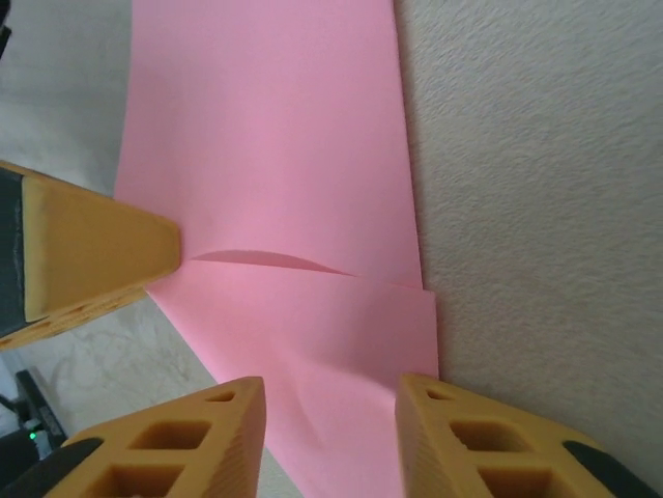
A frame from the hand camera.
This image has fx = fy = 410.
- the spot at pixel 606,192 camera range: 0.063 meters
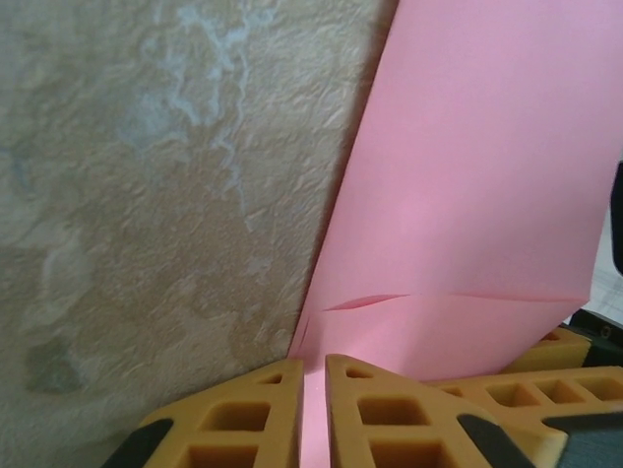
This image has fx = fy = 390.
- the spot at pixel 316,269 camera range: 0.084 meters
